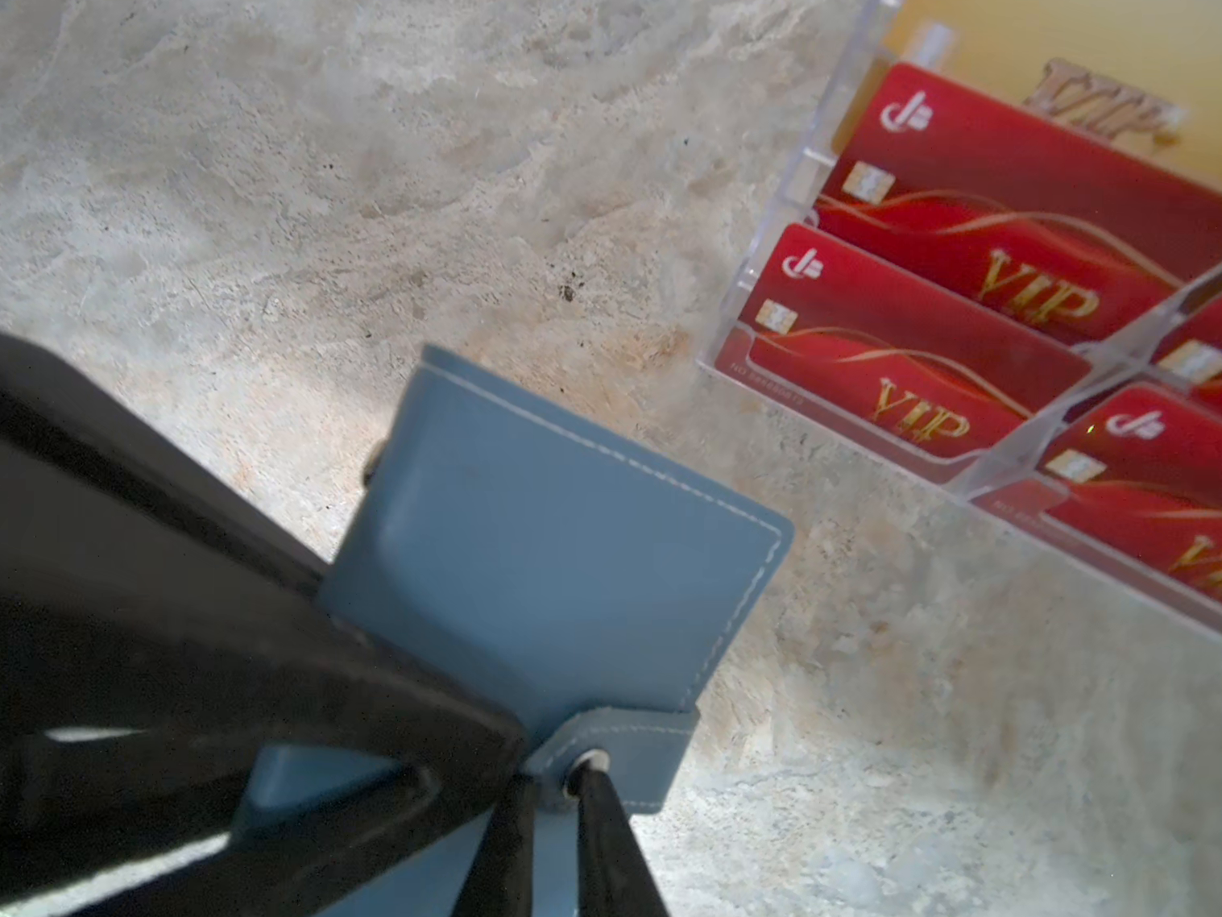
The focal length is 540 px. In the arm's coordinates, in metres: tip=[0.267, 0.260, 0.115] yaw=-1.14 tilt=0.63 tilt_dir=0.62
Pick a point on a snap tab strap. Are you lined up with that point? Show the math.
Snap tab strap: pixel (626, 753)
Spot straight below the gripper: (580, 689)
Offset right in the image ≈ 0.015 m
Offset up in the image ≈ 0.009 m, after correcting for the viewing angle (in raw pixels, the point is below the landing spot)
Image right, in the arm's axes = (cos(yaw), sin(yaw)) = (cos(-1.14), sin(-1.14)) = (0.418, -0.909)
Image up, in the arm's axes = (-sin(yaw), cos(yaw)) = (0.909, 0.418)
Move = offset right · image right + offset up · image up = 0.015 · (0.418, -0.909) + 0.009 · (0.909, 0.418) = (0.014, -0.010) m
Target = tip + move = (0.267, 0.260) + (0.014, -0.010) = (0.281, 0.250) m
Length of the move = √(0.014² + (-0.010)²) = 0.017 m
Lined up (within 0.02 m)? 0.017 < 0.02, so yes
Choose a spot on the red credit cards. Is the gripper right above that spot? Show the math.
Red credit cards: pixel (898, 368)
Spot straight below the gripper: (580, 689)
Offset right in the image ≈ 0.102 m
Offset up in the image ≈ 0.096 m
Image right, in the arm's axes = (cos(yaw), sin(yaw)) = (cos(-1.14), sin(-1.14)) = (0.418, -0.909)
Image up, in the arm's axes = (-sin(yaw), cos(yaw)) = (0.909, 0.418)
Move = offset right · image right + offset up · image up = 0.102 · (0.418, -0.909) + 0.096 · (0.909, 0.418) = (0.130, -0.053) m
Target = tip + move = (0.267, 0.260) + (0.130, -0.053) = (0.397, 0.207) m
Length of the move = √(0.130² + (-0.053)²) = 0.140 m
Lined up (within 0.02 m)? 0.140 ≥ 0.02, so no
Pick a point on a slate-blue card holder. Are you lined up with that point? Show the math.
Slate-blue card holder: pixel (556, 544)
Spot straight below the gripper: (580, 689)
Offset right in the image ≈ 0.005 m, after correcting for the viewing angle (in raw pixels, the point is left of the landing spot)
Offset up in the image ≈ 0.040 m
Image right, in the arm's axes = (cos(yaw), sin(yaw)) = (cos(-1.14), sin(-1.14)) = (0.418, -0.909)
Image up, in the arm's axes = (-sin(yaw), cos(yaw)) = (0.909, 0.418)
Move = offset right · image right + offset up · image up = 0.005 · (0.418, -0.909) + 0.040 · (0.909, 0.418) = (0.038, 0.012) m
Target = tip + move = (0.267, 0.260) + (0.038, 0.012) = (0.305, 0.272) m
Length of the move = √(0.038² + 0.012²) = 0.040 m
Lined up (within 0.02 m)? 0.040 ≥ 0.02, so no
